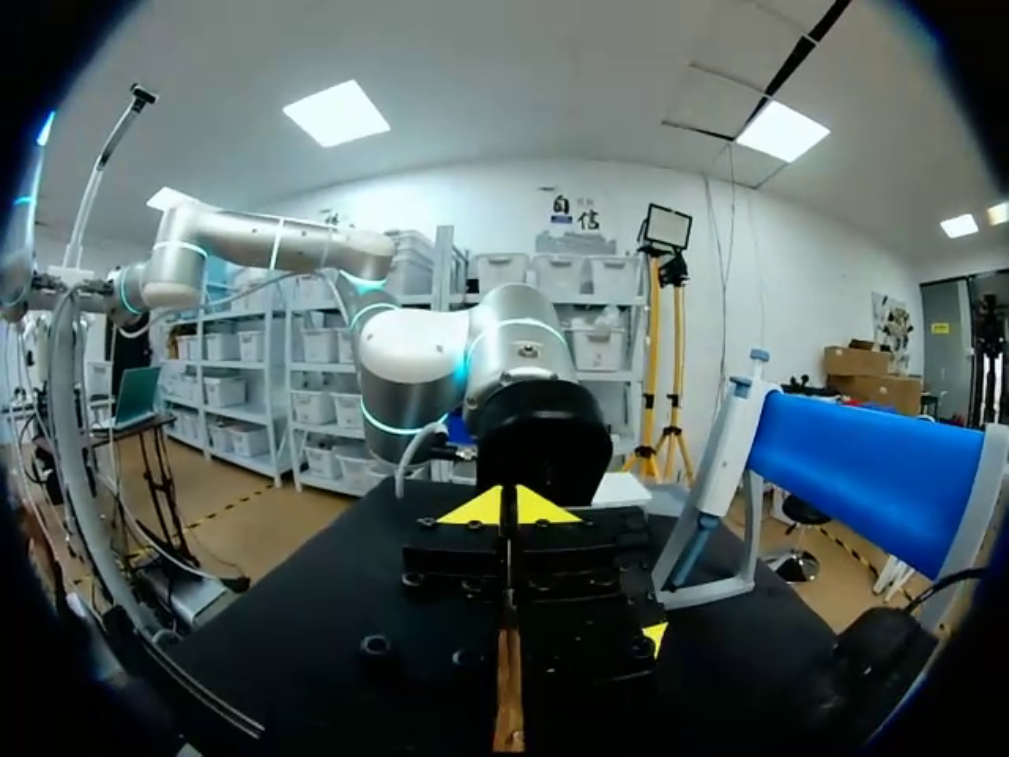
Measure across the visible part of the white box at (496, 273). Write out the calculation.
Real span ≈ 26.5 cm
Opposite edges: (478, 273), (525, 273)
Span in pixels = 525 - 478 = 47 px
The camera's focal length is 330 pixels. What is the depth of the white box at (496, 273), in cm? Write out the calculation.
Depth = focal length × real span / span in pixels = 330 × 26.5 / 47 = 186.1 cm
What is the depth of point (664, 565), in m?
0.289
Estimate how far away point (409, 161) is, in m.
2.305
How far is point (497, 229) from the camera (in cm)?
234.0
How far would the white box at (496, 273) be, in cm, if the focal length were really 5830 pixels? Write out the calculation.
Depth = focal length × real span / span in pixels = 5830 × 26.5 / 47 = 3287.1 cm
